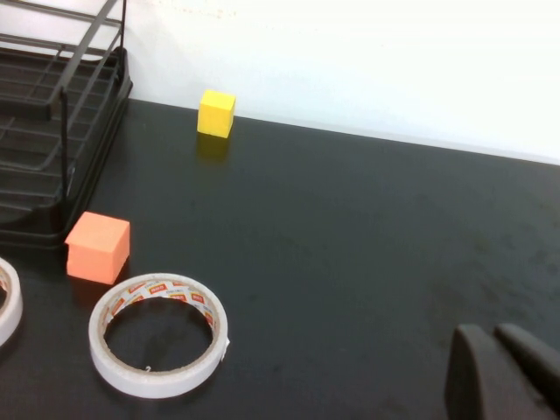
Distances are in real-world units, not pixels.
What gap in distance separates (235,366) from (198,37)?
0.415 m

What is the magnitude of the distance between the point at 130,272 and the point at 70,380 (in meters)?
0.107

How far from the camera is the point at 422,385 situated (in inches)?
16.68

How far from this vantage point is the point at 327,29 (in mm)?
637

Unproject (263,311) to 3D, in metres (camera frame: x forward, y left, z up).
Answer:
(0.448, 0.012, -0.076)

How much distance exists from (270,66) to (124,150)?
0.218 m

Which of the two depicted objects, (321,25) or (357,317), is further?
(321,25)

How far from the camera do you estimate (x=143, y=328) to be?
0.409 m

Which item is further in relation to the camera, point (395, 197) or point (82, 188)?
point (395, 197)

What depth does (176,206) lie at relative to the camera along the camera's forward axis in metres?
0.523

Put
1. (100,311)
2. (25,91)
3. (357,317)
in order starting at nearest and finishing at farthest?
(100,311) → (357,317) → (25,91)

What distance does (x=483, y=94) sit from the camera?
0.694 m

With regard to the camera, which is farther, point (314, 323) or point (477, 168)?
point (477, 168)

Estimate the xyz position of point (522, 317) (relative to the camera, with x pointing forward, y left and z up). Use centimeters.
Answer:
(50.4, -23.0, -9.0)

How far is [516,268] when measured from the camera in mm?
561

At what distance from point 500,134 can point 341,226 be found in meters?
0.321

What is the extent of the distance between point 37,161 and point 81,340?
0.704 feet

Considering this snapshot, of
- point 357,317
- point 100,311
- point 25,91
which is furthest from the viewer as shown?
point 25,91

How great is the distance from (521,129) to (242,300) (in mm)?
494

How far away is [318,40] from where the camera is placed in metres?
0.646

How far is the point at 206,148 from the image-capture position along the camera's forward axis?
1.990 ft

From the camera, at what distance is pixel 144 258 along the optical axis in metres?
0.464

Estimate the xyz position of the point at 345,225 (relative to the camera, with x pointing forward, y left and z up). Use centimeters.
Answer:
(55.7, -7.0, -0.4)
